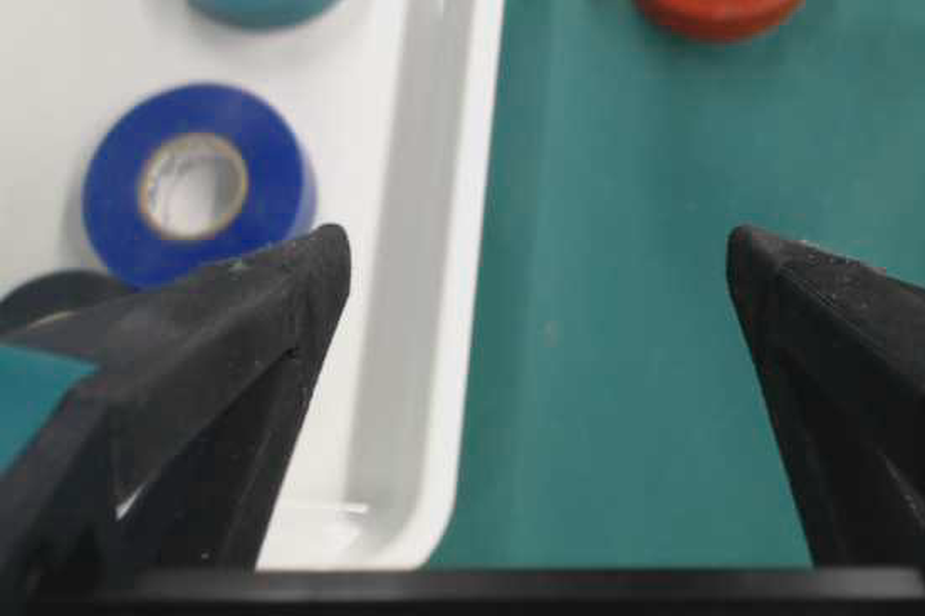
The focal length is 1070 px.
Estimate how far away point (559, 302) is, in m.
0.358
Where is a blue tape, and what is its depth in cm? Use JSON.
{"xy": [274, 214], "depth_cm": 35.2}
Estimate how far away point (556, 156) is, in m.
0.373
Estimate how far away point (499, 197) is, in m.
0.370
